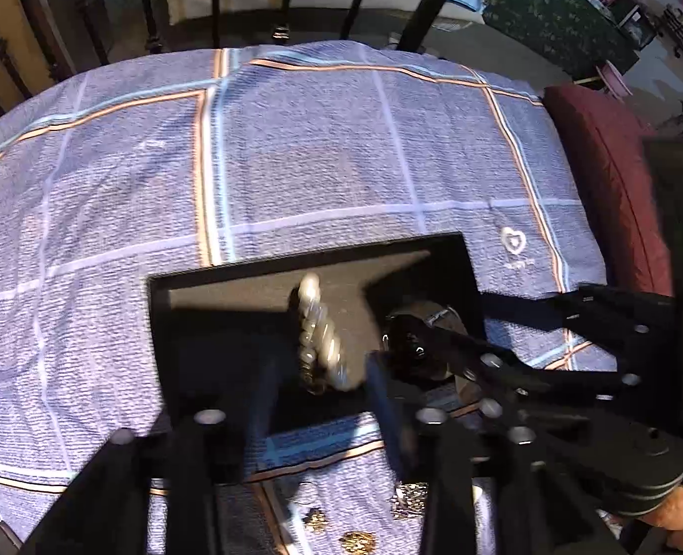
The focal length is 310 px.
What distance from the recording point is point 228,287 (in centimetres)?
19.0

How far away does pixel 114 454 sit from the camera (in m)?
0.057

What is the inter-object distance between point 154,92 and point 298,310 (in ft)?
0.777

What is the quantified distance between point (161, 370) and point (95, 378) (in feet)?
0.240

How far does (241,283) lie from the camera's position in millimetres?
193

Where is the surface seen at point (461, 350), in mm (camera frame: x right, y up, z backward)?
(56, -33, -132)

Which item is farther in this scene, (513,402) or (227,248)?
(227,248)

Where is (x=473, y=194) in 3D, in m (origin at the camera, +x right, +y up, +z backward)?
(0.126, 0.077, -0.263)

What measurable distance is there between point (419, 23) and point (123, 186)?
53.6 centimetres

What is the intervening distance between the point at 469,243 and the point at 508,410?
0.192 m

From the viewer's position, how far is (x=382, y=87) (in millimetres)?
257

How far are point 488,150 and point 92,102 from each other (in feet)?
1.315

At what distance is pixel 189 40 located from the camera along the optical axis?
2.087 ft

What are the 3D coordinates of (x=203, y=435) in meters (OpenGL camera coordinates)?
(-0.038, -0.045, -0.072)

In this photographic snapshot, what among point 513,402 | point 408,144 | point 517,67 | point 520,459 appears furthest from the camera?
point 517,67

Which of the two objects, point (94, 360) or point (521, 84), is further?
point (521, 84)

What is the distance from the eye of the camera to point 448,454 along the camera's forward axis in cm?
6.6

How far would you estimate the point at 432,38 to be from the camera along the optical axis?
3.317ft

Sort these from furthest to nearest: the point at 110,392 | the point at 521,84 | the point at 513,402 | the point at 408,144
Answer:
the point at 521,84
the point at 408,144
the point at 110,392
the point at 513,402

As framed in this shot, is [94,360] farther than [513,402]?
Yes

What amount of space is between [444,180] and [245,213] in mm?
173

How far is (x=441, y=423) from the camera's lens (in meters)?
0.079

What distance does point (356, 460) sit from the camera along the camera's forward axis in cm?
18.4
